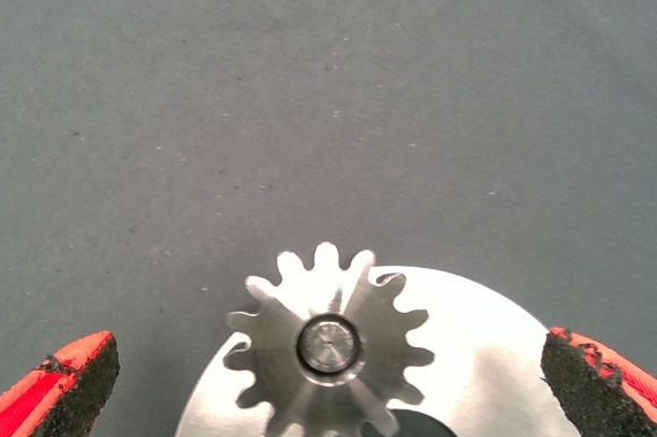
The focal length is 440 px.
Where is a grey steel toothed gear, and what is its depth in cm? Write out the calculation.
Location: (327, 347)
Edge pixels: (234, 349), (426, 349)
Span in pixels = 426 − 234 = 192 px
Real span ≈ 4.5 cm
Distance from the camera = focal length × real span / span in pixels = 440 × 4.5 / 192 = 10.3 cm
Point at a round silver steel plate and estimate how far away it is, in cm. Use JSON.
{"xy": [463, 340], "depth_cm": 13.8}
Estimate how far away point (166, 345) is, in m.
0.142
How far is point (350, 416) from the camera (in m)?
0.098
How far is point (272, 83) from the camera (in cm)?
15.3
